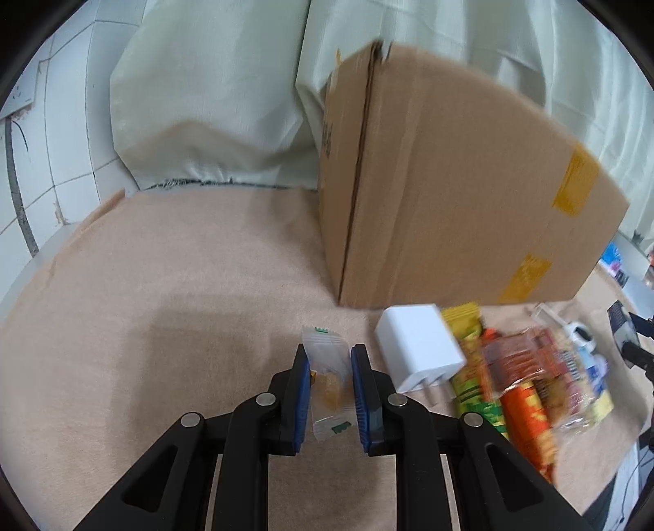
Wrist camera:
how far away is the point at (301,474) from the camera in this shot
I'd say 9.1 cm.

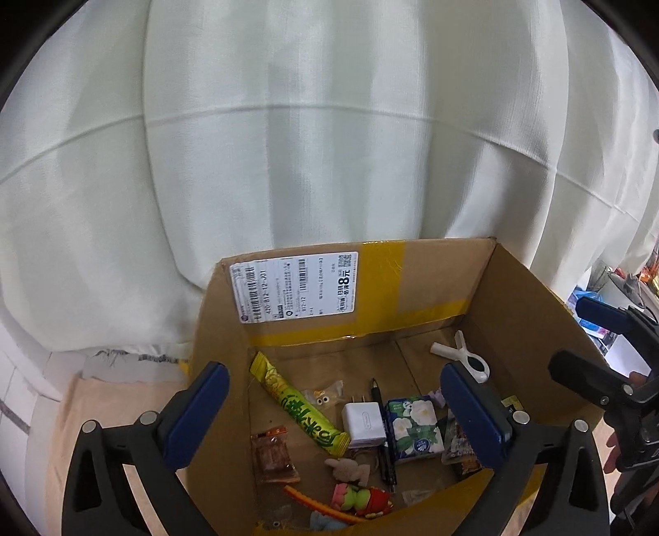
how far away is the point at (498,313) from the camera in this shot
I'd say 28.6 cm.

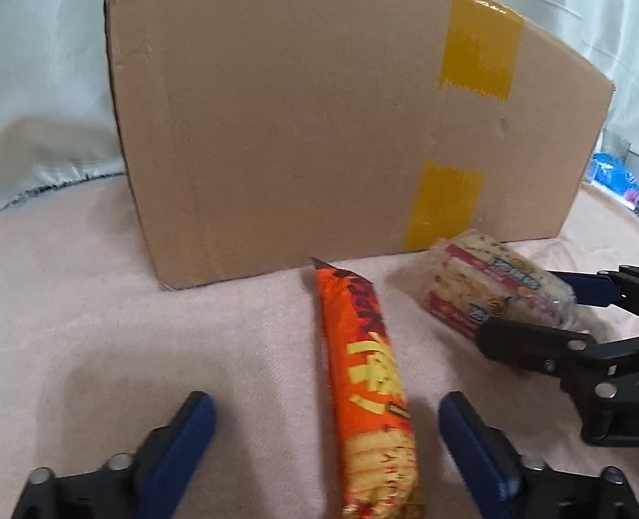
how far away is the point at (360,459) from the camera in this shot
I'd say 8.2 cm.

